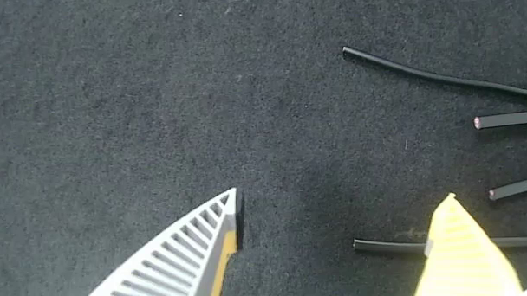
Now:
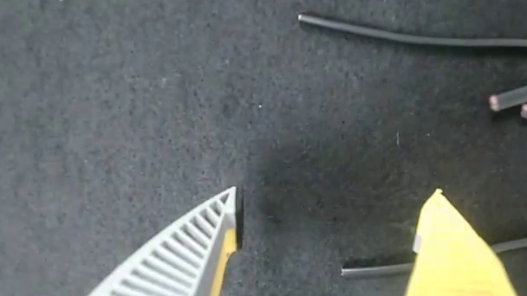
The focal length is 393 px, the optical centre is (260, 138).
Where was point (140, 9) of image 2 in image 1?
[234, 29]
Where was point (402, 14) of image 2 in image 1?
[416, 59]
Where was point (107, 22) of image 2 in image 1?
[209, 34]
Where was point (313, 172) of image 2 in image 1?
[339, 160]
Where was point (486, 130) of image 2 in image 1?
[473, 148]
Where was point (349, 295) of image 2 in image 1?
[356, 268]
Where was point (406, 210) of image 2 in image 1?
[411, 201]
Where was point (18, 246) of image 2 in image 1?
[94, 185]
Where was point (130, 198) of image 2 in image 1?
[194, 160]
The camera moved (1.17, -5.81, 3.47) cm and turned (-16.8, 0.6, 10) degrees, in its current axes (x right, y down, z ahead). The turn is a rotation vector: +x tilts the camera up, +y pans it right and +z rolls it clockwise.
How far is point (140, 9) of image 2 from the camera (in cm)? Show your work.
In image 1: (234, 29)
Lens distortion: small
Without the rotation = (234, 29) rotated by (16.8, -0.6, -10) degrees = (194, -102)
Disparity in y = -102 − 9 = -111 px
Pixels from centre = -102 − 138 = -240 px
Depth = (focal length × move down − pixels from centre × move ahead) ÷ disparity = (393 × (-5.81) − (-240) × 3.47) ÷ (-111) = (-2283.33 − (-832.8)) ÷ (-111) = -1450.53 ÷ (-111) = 13.1 cm
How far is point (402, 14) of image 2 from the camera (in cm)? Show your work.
In image 1: (416, 59)
Lens distortion: small
Without the rotation = (416, 59) rotated by (16.8, -0.6, -10) degrees = (401, -102)
Disparity in y = -102 − 14 = -116 px
Pixels from centre = -102 − 138 = -240 px
Depth = (focal length × move down − pixels from centre × move ahead) ÷ disparity = (393 × (-5.81) − (-240) × 3.47) ÷ (-116) = (-2283.33 − (-832.8)) ÷ (-116) = -1450.53 ÷ (-116) = 12.5 cm
